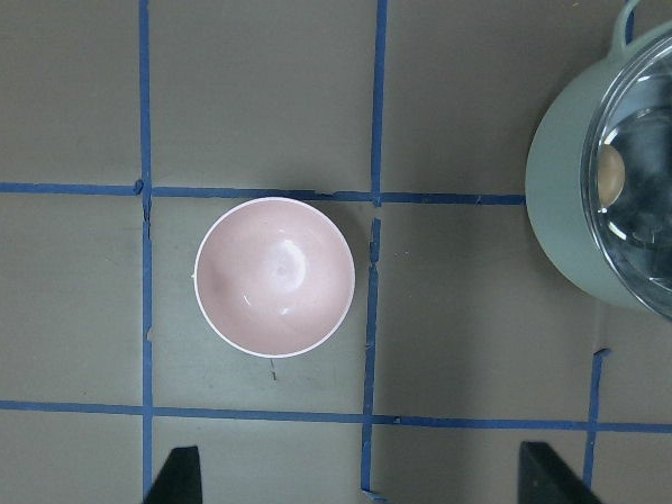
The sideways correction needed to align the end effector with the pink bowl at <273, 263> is 5.6 centimeters to the left.
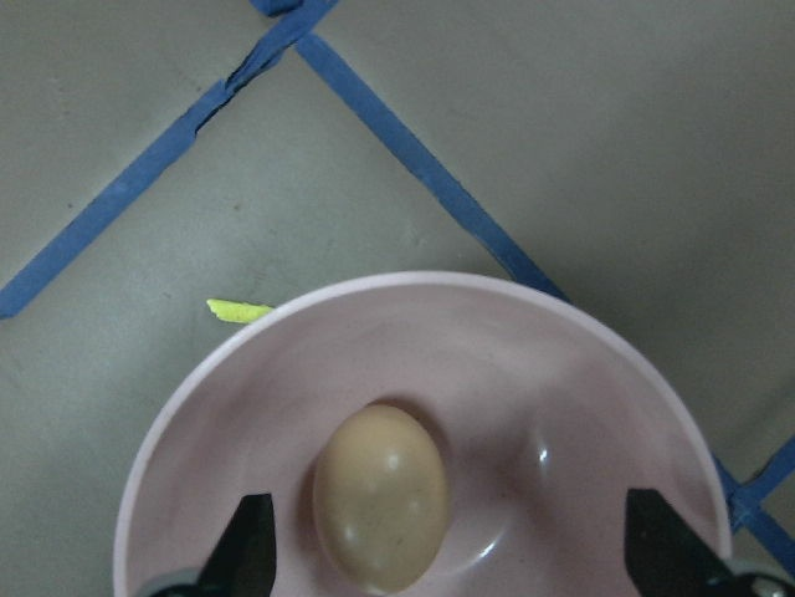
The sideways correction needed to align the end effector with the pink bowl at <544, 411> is 3.5 centimeters to the right.
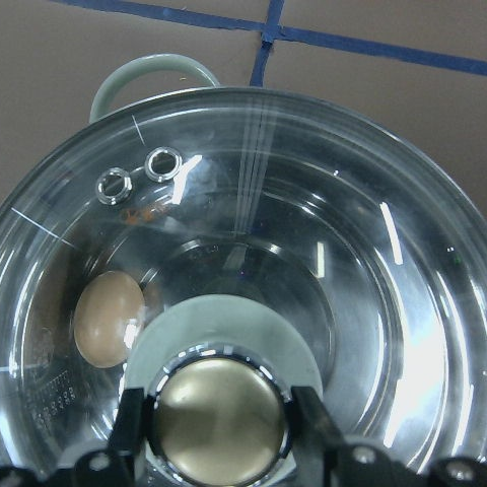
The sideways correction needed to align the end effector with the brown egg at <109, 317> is 5.4 centimeters to the left.
